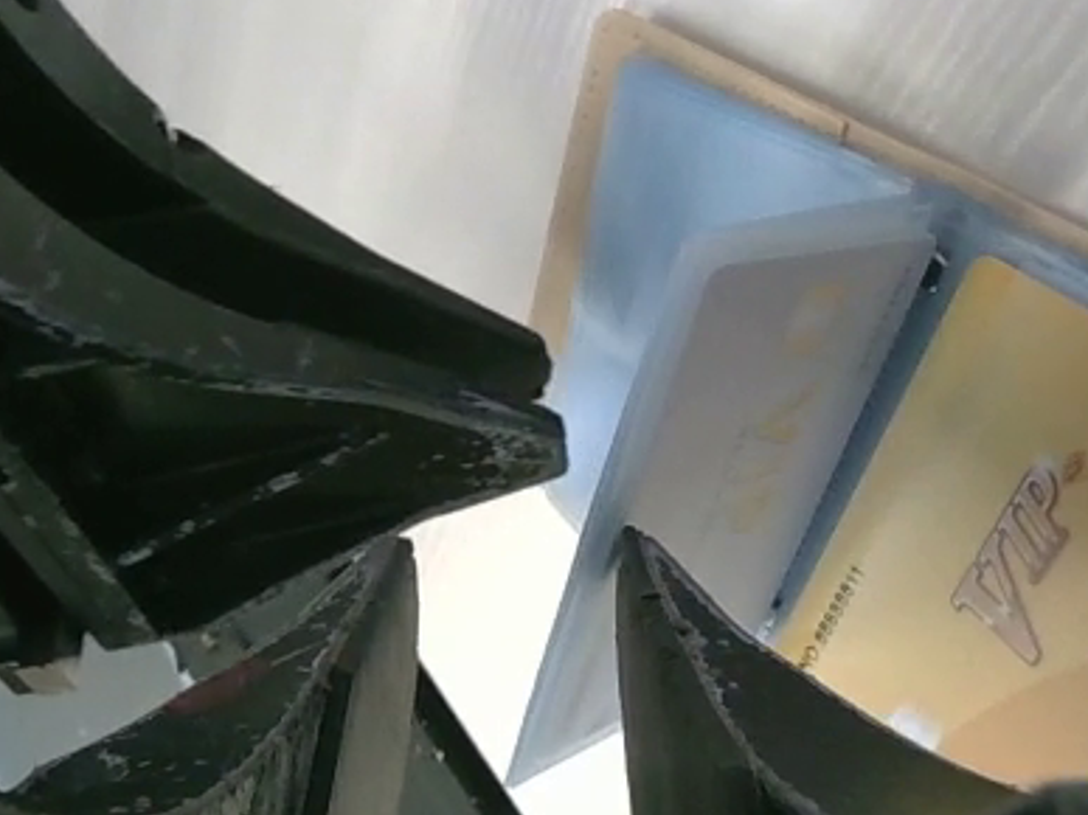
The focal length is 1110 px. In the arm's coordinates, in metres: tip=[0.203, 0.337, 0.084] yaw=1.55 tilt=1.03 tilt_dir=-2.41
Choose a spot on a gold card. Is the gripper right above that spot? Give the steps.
Gold card: at (1072, 510)
Spot straight below the gripper: (807, 476)
Offset right in the image ~ 0.046 m
Offset up in the image ~ 0.005 m, ignoring height (the point only appears below the landing spot because of the viewpoint)
Image right, in the arm's axes = (cos(yaw), sin(yaw)) = (cos(1.55), sin(1.55)) = (0.021, 1.000)
Image up, in the arm's axes = (-sin(yaw), cos(yaw)) = (-1.000, 0.021)
Move = offset right * image right + offset up * image up = 0.046 * (0.021, 1.000) + 0.005 * (-1.000, 0.021) = (-0.004, 0.046) m
New position = tip + move = (0.203, 0.337) + (-0.004, 0.046) = (0.199, 0.383) m
Distance to move = sqrt((-0.004)**2 + 0.046**2) = 0.046 m
Lined up (within 0.02 m)? 0.046 >= 0.02, so no
